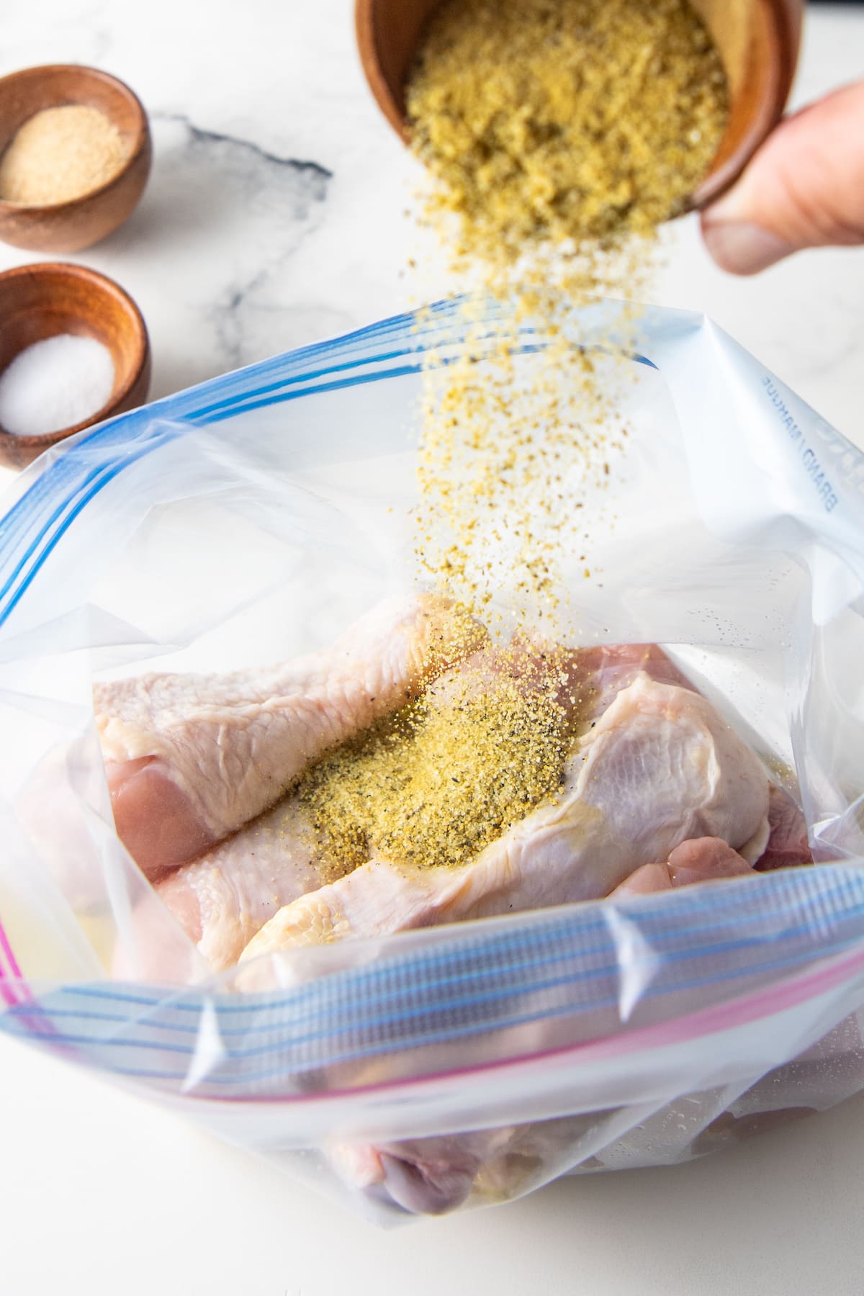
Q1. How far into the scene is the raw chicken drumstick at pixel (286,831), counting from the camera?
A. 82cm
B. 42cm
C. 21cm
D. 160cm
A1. B

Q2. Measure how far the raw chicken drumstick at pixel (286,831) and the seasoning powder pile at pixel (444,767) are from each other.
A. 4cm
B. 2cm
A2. A

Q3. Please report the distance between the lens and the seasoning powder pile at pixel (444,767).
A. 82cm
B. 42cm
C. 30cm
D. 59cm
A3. B

